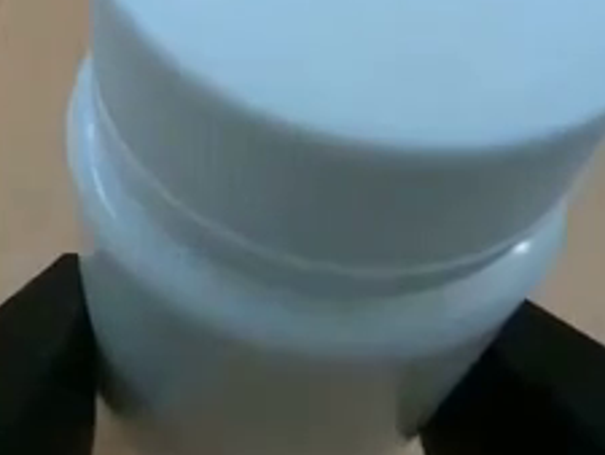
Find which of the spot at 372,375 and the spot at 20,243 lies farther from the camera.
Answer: the spot at 20,243
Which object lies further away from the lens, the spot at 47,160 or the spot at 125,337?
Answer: the spot at 47,160
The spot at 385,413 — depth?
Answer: approx. 2.9 inches
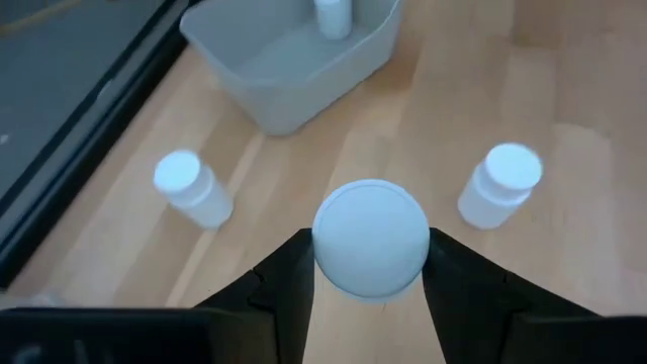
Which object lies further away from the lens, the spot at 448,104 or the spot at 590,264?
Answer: the spot at 448,104
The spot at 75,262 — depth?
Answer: approx. 11.3 inches
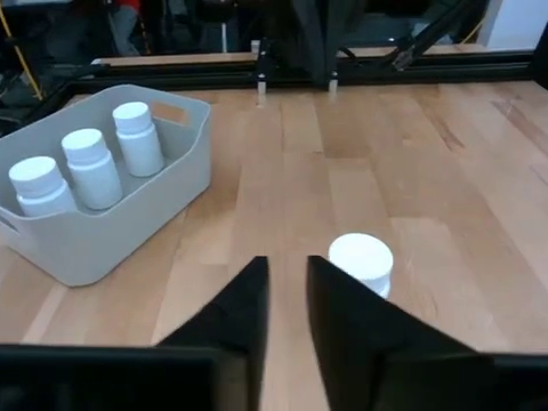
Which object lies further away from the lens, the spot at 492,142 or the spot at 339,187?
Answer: the spot at 492,142
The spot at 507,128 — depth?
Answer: approx. 18.4 inches
